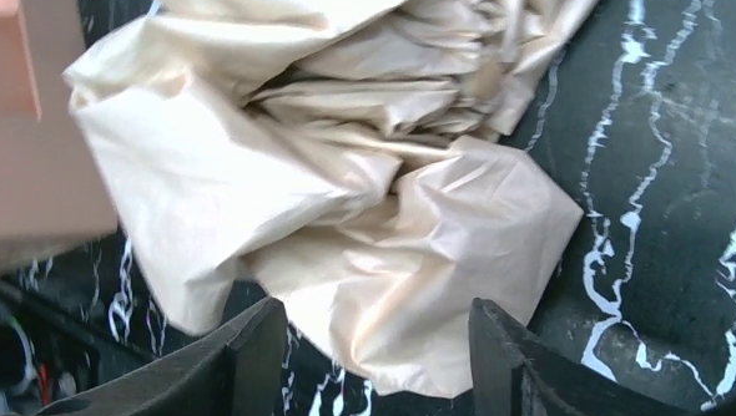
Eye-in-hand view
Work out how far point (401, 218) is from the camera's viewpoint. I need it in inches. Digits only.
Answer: 7.7
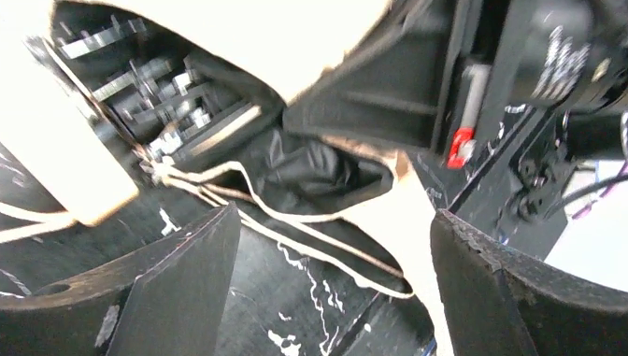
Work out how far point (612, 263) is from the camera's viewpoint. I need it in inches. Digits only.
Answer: 19.0
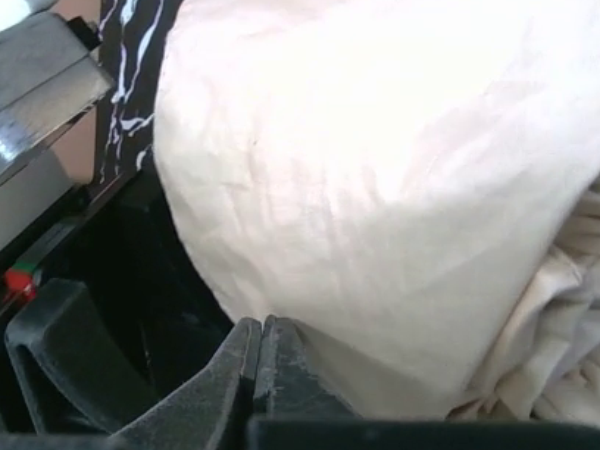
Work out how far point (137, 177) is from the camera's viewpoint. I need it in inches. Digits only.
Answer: 8.2
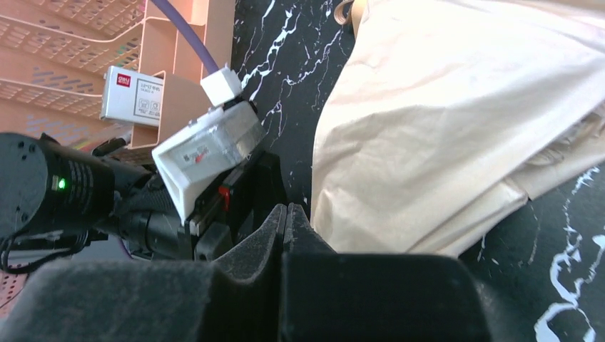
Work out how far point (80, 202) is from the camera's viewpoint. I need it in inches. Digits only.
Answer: 6.9
